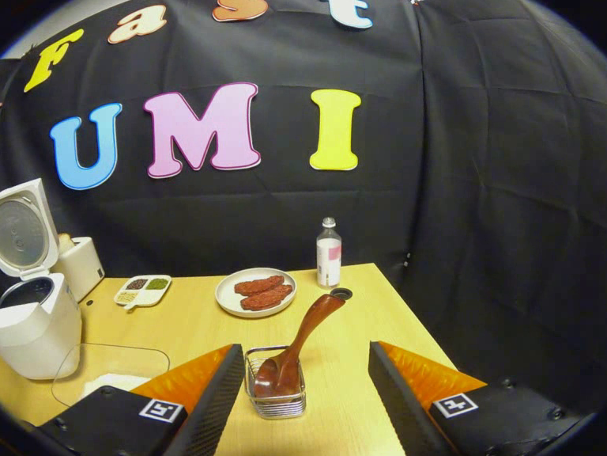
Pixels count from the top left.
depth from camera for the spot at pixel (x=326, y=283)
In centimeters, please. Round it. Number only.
62
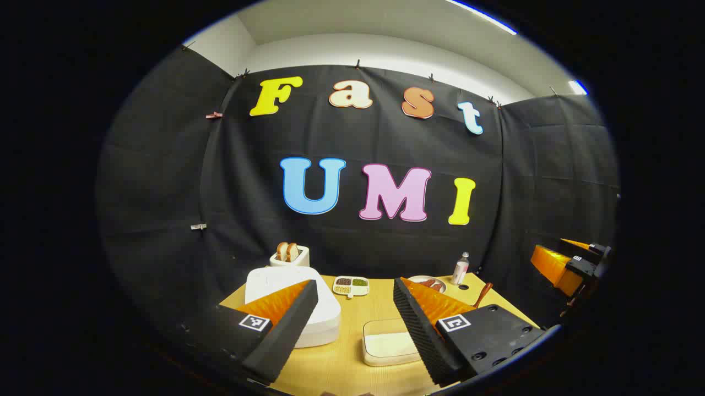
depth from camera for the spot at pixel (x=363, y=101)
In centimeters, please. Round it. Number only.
81
